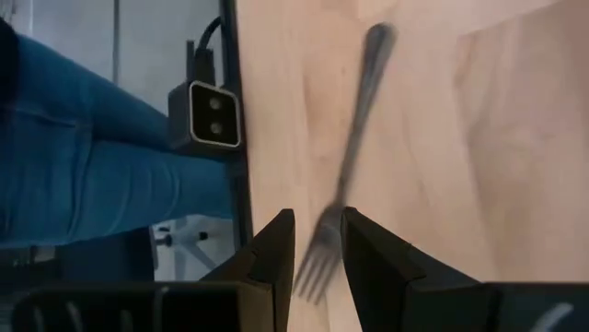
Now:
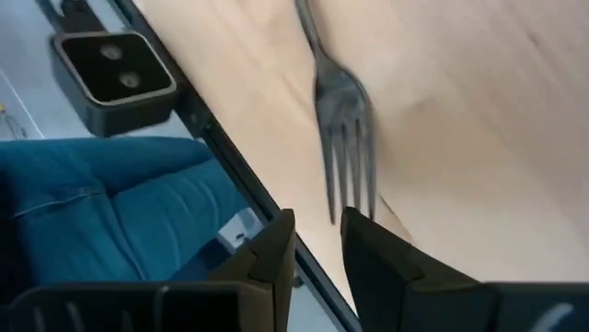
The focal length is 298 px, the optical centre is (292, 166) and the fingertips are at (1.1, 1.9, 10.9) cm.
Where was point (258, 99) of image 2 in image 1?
[286, 188]
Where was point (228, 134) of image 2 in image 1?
[251, 189]
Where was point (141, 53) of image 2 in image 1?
[229, 112]
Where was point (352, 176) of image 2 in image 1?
[316, 275]
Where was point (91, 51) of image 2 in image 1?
[205, 98]
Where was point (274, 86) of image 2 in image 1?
[301, 191]
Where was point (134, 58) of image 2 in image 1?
[224, 114]
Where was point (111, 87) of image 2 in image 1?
[204, 128]
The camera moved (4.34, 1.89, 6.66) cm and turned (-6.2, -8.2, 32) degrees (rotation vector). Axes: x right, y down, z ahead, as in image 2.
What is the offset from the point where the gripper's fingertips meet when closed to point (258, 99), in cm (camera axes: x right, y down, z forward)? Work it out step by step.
Same point in image 1: (286, 188)
Lens distortion: small
Corrected for the turn = (286, 188) rotated by (6.2, 8.2, -32) degrees = (331, 145)
Parallax in x = 331 - 258 = 73 px
Pixels from centre = 331 - 292 = 39 px
Depth = (focal length * move right - pixels from centre * move ahead) / parallax = (298 * 4.34 - 39 * 6.66) / 73 = (1293.32 - 259.74) / 73 = 1033.58 / 73 = 14.2 cm
Right of the camera = (x - centre x) * depth / focal length = (258 - 292) * 14.2 / 298 = -1.6 cm
Down from the camera = (y - centre y) * depth / focal length = (99 - 166) * 14.2 / 298 = -3.2 cm
From the fingertips = (right, down, depth) - fingertips = (-1.6, -3.2, 14.2) - (1.1, 1.9, 10.9) = (-2.7, -5.1, 3.3) cm
Would the fingertips close on that exact spot? no
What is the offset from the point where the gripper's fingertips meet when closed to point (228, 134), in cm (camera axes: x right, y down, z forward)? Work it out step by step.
Same point in image 1: (251, 189)
Lens distortion: small
Corrected for the turn = (251, 189) rotated by (6.2, 8.2, -32) degrees = (301, 165)
Parallax in x = 301 - 228 = 73 px
Pixels from centre = 301 - 292 = 9 px
Depth = (focal length * move right - pixels from centre * move ahead) / parallax = (298 * 4.34 - 9 * 6.66) / 73 = (1293.32 - 59.94) / 73 = 1233.38 / 73 = 16.9 cm
Right of the camera = (x - centre x) * depth / focal length = (228 - 292) * 16.9 / 298 = -3.6 cm
Down from the camera = (y - centre y) * depth / focal length = (134 - 166) * 16.9 / 298 = -1.8 cm
From the fingertips = (right, down, depth) - fingertips = (-3.6, -1.8, 16.9) - (1.1, 1.9, 10.9) = (-4.7, -3.7, 6.0) cm
Would the fingertips close on that exact spot? no
